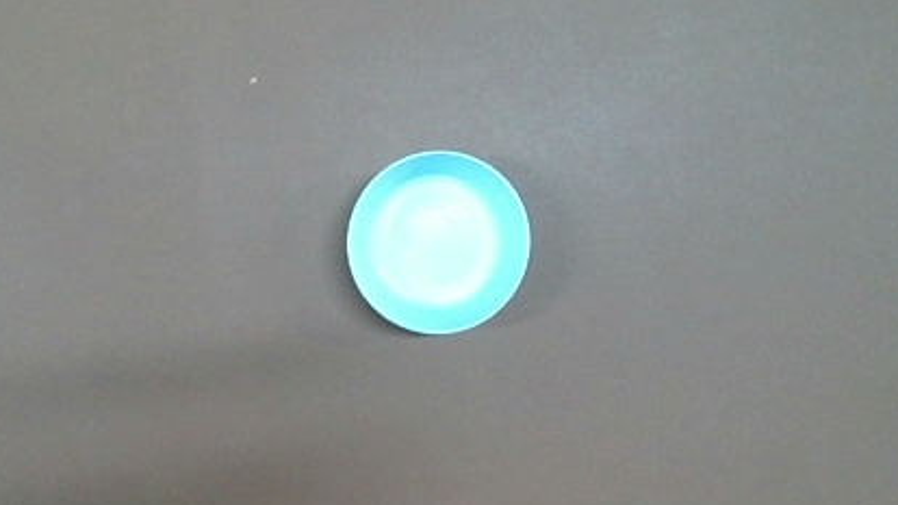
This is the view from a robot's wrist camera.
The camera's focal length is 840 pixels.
- the light blue bowl measured width: 0.12 m
- the light blue bowl observed depth: 0.59 m
